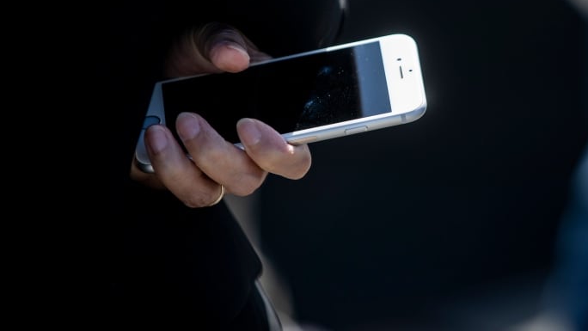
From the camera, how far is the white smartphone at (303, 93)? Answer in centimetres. Approximately 46 cm.
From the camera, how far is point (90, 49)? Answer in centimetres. Approximately 33 cm.
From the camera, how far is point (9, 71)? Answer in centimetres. Approximately 32 cm.
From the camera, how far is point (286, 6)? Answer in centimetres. Approximately 40 cm.
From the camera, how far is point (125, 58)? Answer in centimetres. Approximately 34 cm.
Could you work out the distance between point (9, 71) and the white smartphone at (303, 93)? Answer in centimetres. Approximately 16 cm.
